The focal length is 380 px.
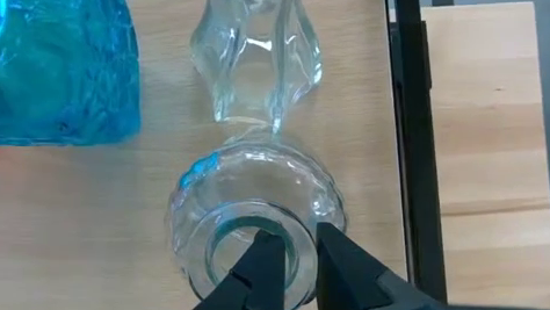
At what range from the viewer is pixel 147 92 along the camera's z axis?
199 mm

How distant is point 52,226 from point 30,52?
0.121 m

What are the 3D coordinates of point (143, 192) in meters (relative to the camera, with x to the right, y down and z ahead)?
(-0.069, 0.020, 0.195)

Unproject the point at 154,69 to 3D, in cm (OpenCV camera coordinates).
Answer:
(-6.4, -4.5, 20.0)

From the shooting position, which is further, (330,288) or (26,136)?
(26,136)

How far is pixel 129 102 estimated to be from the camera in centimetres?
16.2

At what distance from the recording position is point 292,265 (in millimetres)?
103

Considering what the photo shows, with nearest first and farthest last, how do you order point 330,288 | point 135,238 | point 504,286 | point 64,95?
point 330,288 < point 64,95 < point 135,238 < point 504,286

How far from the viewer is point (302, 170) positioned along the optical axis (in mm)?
113

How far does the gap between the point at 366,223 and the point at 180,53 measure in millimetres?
133

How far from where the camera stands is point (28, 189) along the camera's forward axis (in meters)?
0.192

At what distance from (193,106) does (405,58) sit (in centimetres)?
10.6

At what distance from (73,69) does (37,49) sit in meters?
0.010

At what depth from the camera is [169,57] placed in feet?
0.660

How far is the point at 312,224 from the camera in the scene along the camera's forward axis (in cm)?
11.1

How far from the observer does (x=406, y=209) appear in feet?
0.647

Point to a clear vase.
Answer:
(254, 210)
